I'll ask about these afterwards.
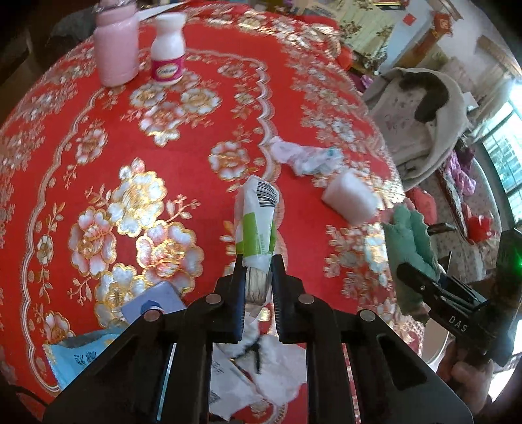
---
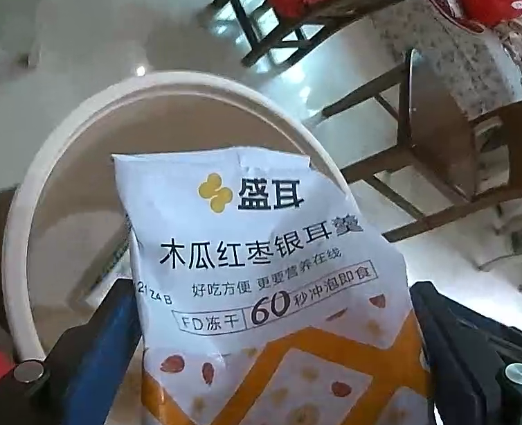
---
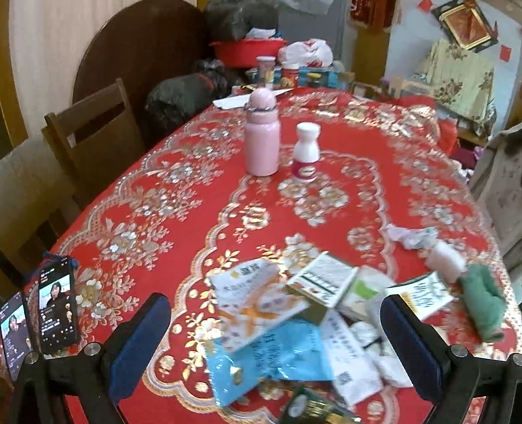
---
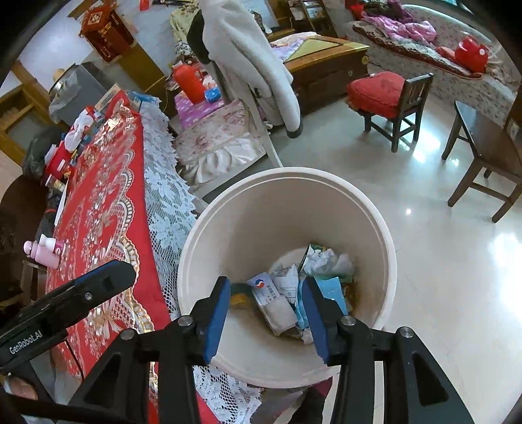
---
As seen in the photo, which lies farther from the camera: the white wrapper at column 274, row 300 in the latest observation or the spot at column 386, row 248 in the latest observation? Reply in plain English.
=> the white wrapper at column 274, row 300 in the latest observation
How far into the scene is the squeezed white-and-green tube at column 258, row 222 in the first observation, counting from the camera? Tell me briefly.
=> I'd estimate 4.2 inches.
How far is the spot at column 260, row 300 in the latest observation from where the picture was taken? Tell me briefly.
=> 14.7 inches or so.
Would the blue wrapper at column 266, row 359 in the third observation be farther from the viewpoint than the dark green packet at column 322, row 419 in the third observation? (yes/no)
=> yes
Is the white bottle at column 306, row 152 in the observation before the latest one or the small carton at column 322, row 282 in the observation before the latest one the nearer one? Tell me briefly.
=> The small carton is nearer the lens.
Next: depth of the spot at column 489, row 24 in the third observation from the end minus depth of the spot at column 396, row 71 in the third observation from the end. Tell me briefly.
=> About 21.2 inches further away.
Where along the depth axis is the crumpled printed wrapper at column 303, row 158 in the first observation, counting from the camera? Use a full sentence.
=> The camera is 8.2 inches from the crumpled printed wrapper at column 303, row 158 in the first observation.
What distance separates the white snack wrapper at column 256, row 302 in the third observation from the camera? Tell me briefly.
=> Close to 8.5 inches.
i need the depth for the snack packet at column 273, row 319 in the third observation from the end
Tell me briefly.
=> Looks like 4.2 inches.
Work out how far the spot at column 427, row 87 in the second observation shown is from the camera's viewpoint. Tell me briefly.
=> Looks like 46.9 inches.
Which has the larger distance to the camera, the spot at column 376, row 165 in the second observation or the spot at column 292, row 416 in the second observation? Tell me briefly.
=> The spot at column 376, row 165 in the second observation.
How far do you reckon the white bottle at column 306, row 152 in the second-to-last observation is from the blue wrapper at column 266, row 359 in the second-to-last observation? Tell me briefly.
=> Close to 13.6 inches.
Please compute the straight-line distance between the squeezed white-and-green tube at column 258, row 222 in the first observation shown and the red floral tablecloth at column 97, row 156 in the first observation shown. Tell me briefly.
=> ~7.5 inches
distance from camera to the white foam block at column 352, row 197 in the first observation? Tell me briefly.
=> About 7.5 inches from the camera.
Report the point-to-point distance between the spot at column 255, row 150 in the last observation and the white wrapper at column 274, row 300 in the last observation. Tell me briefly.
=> About 22.7 inches.
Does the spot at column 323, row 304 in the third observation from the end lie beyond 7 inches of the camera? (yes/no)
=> no
